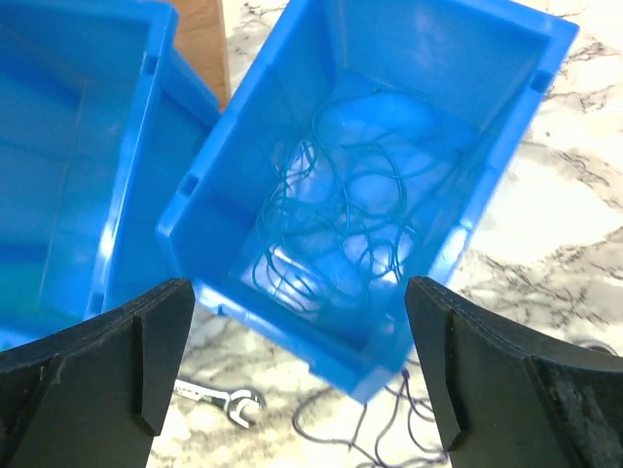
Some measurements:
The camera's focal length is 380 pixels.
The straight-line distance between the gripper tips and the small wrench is 19.7cm.
